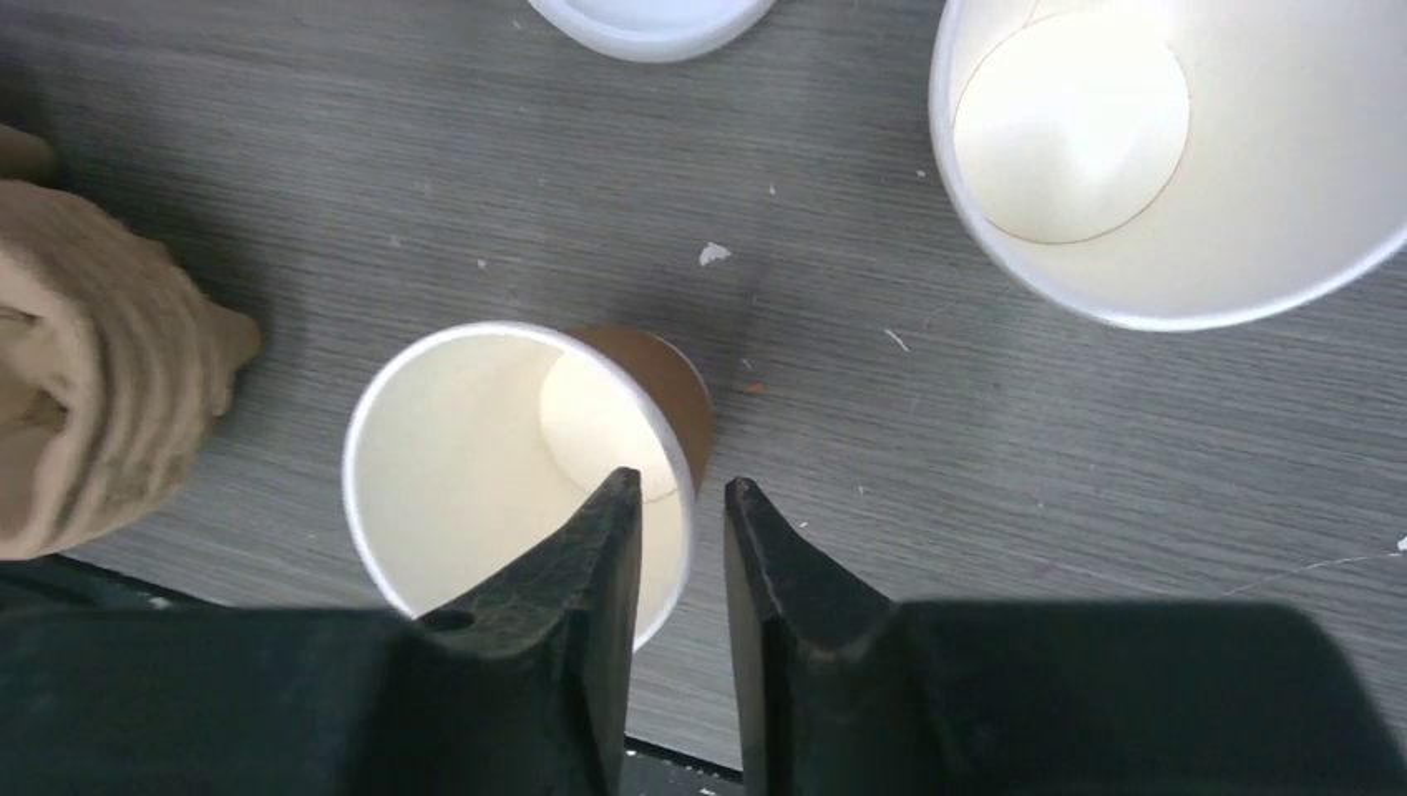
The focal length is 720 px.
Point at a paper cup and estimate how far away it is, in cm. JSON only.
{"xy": [510, 410], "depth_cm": 23.6}
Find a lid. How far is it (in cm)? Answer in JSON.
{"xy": [652, 32], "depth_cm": 19.6}
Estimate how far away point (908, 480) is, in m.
0.237
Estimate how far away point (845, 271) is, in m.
0.227
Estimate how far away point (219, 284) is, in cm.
27.8
